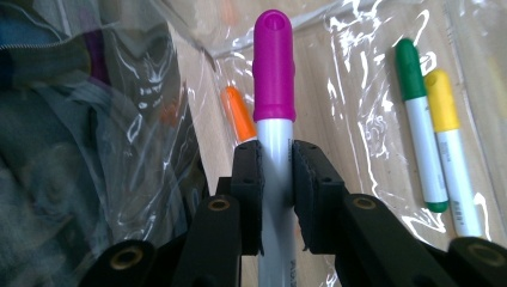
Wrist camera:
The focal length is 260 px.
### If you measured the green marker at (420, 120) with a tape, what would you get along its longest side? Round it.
Roughly 0.13 metres.

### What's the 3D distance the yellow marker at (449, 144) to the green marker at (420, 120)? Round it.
Roughly 0.03 metres.

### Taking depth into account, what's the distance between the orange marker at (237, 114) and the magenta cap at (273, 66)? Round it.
Roughly 0.11 metres.

